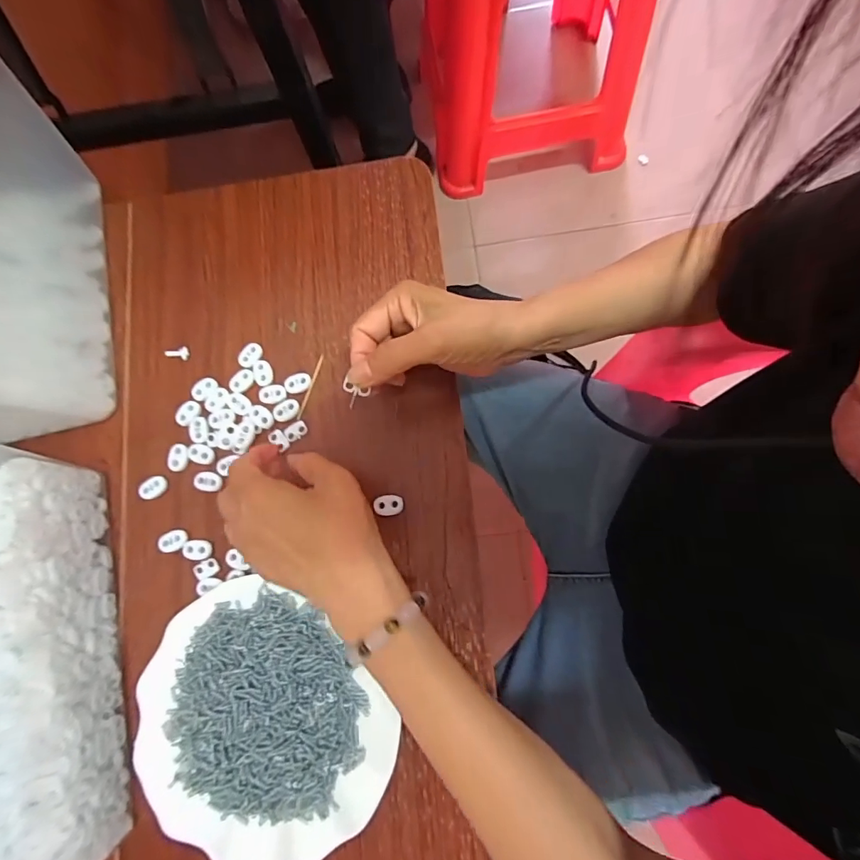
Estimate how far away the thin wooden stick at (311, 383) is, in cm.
38.3
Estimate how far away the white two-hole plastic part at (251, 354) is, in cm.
39.4
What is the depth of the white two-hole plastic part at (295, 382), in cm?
38.2
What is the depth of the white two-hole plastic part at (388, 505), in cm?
35.8
